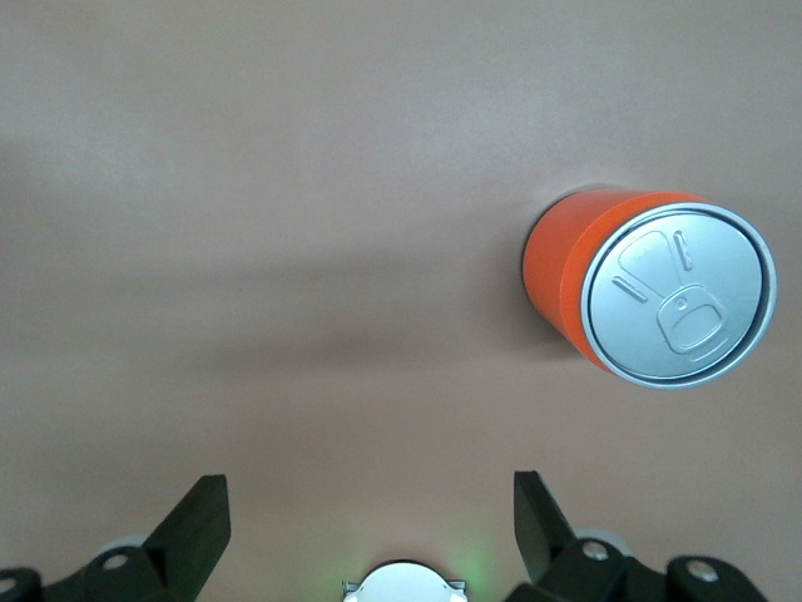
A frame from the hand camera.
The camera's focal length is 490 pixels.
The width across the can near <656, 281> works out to 16.1 cm.
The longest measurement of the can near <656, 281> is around 24.6 cm.
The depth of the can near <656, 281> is 40.6 cm.
